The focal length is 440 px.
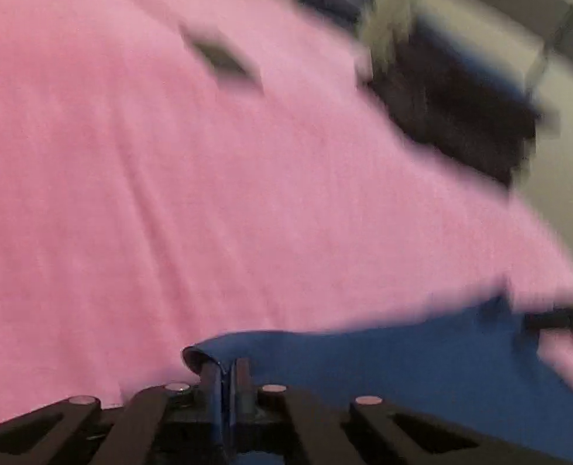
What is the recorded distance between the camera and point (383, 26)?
2.14m

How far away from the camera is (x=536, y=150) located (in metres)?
1.61

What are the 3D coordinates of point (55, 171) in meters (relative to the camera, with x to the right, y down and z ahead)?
(-0.158, -0.045, 0.270)

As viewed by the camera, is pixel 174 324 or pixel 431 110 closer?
pixel 174 324

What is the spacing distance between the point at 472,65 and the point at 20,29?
0.71 metres

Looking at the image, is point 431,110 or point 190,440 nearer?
point 190,440

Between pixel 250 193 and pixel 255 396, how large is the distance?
0.28 metres

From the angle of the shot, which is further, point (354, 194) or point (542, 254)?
point (542, 254)

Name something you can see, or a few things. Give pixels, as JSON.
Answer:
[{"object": "blue garment", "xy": [412, 375]}]

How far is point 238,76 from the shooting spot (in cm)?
58.6

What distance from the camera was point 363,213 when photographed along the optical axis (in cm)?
45.7

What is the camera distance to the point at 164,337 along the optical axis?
0.726 ft

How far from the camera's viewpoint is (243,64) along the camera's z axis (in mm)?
641

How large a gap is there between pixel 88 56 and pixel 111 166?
0.696 feet

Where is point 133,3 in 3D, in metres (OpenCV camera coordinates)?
(-0.252, -0.405, 0.649)

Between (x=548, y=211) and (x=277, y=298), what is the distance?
1.68m

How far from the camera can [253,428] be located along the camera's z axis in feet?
0.31

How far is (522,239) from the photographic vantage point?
76.5 centimetres
